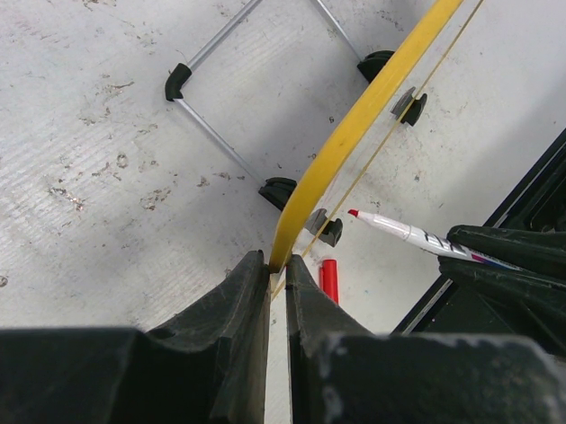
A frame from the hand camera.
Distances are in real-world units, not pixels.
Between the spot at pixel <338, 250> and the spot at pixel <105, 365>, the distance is 30.5 centimeters.
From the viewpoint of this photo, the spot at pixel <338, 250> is 33.0 centimeters away.
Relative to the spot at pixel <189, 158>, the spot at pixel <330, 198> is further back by 5.1 centimeters.
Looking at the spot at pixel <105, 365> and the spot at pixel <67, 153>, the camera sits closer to the spot at pixel <105, 365>.
